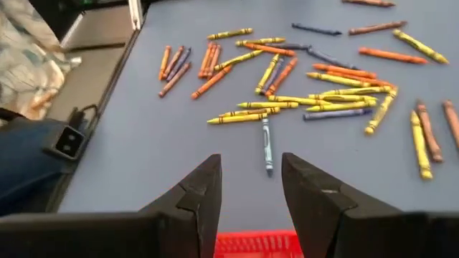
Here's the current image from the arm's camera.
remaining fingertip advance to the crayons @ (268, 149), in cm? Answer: 19.3 cm in the pointing direction.
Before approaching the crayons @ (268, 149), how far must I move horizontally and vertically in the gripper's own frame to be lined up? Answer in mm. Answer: You'd move 44 mm to the right and 84 mm down.
